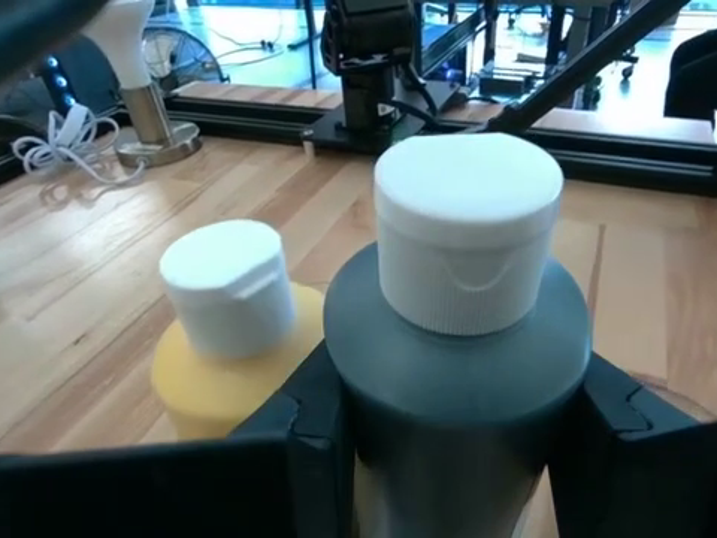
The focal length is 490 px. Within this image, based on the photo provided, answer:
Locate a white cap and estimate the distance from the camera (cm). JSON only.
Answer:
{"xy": [468, 224], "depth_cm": 6.0}

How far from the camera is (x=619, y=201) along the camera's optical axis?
0.426 m

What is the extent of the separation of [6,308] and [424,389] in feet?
1.372

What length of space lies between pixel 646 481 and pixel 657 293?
32.7 cm

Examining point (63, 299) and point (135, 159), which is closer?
point (63, 299)

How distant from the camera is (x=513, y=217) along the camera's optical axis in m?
0.060

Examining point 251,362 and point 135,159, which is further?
point 135,159

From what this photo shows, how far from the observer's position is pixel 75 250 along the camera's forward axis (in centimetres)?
44.3

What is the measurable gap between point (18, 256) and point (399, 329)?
0.478 m

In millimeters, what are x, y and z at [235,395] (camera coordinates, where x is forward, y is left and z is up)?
(113, 28, -29)

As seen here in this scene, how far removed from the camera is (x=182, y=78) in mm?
2752

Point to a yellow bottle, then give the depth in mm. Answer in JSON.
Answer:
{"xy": [221, 351], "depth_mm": 116}

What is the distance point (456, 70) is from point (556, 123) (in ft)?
7.207

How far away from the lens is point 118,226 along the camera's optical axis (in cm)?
47.1

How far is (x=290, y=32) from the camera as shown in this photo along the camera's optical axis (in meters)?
4.295

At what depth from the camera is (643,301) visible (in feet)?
1.051

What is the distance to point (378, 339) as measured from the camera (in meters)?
0.077

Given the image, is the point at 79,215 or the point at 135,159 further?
the point at 135,159

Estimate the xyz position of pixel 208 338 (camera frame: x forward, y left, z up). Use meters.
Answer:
(0.115, 0.034, -0.016)

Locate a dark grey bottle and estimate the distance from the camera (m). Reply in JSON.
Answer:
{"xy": [454, 359], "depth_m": 0.071}
